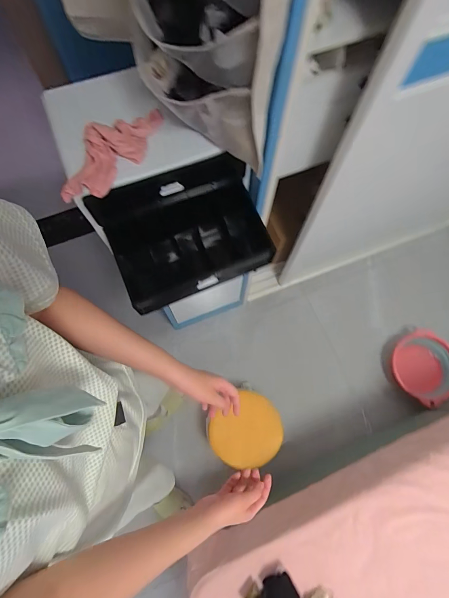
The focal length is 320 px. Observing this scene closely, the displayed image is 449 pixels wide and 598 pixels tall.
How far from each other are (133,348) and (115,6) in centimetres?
56.1

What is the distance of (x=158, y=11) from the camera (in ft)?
1.673

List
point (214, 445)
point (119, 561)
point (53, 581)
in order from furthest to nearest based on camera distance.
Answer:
point (214, 445), point (119, 561), point (53, 581)

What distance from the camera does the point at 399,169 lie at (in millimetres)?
1212

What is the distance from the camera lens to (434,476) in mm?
739

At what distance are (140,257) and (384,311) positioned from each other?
1.176 metres

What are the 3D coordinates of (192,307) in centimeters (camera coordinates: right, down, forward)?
(-12.9, 3.9, 132.5)

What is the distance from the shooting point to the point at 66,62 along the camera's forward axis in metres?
0.861

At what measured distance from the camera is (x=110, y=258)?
156.7cm

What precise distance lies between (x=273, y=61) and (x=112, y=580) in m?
0.646

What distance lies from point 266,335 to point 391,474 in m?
0.794

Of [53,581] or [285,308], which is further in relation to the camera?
[285,308]

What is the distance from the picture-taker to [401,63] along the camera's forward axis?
56.7 cm

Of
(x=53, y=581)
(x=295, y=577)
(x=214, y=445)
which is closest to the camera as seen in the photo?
(x=53, y=581)

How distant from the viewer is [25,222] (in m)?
0.369

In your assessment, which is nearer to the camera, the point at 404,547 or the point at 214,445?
the point at 404,547

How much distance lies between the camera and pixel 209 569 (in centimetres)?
70.7

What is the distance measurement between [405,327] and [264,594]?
3.772ft

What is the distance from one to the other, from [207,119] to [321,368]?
1168 millimetres

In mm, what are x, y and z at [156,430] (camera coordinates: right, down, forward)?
(-267, 520, 1232)

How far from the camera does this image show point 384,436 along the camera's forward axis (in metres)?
1.243

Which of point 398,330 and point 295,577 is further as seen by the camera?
point 398,330

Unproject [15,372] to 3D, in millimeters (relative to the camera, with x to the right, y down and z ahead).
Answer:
(-177, 63, 271)
